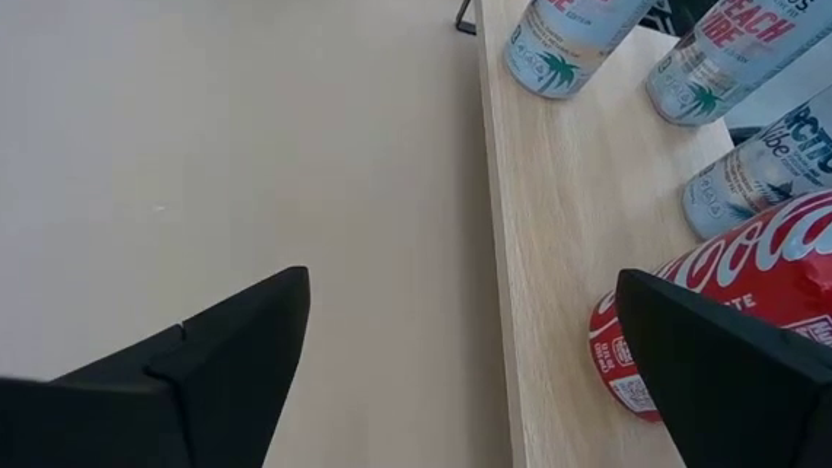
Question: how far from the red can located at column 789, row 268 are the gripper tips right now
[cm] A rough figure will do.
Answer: Approximately 10 cm

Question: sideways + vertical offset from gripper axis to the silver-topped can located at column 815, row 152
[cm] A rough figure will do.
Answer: 18 cm to the right, 0 cm up

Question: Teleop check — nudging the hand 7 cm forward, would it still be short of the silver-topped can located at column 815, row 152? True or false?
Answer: True

